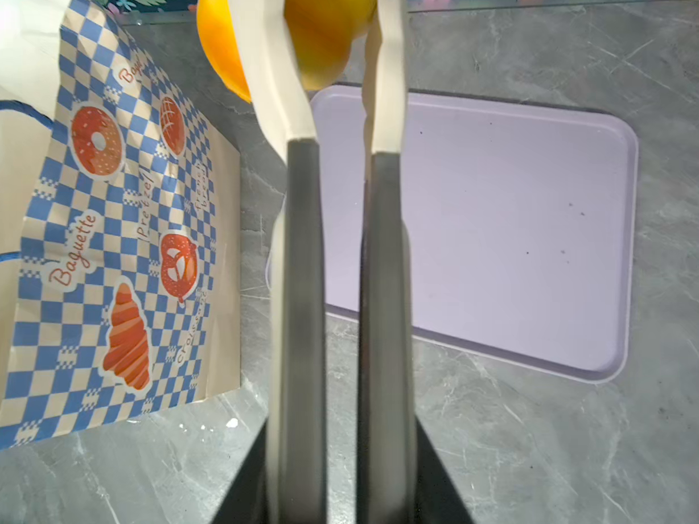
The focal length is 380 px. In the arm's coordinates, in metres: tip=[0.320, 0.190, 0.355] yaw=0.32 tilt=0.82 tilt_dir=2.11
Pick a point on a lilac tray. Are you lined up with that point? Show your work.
Lilac tray: at (516, 178)
Where the gripper would land, going straight down: (407, 369)
Offset right in the picture ≈ 0.135 m
Offset up in the picture ≈ 0.192 m
Picture right, in the arm's axes = (cos(yaw), sin(yaw)) = (cos(0.32), sin(0.32)) = (0.949, 0.315)
Picture up, in the arm's axes = (-sin(yaw), cos(yaw)) = (-0.315, 0.949)
Move = offset right · picture right + offset up · picture up = 0.135 · (0.949, 0.315) + 0.192 · (-0.315, 0.949) = (0.068, 0.225) m
Goal = tip + move = (0.320, 0.190) + (0.068, 0.225) = (0.388, 0.415) m
Distance to move = √(0.068² + 0.225²) = 0.235 m
Lined up (within 0.02 m)? 0.235 ≥ 0.02, so no
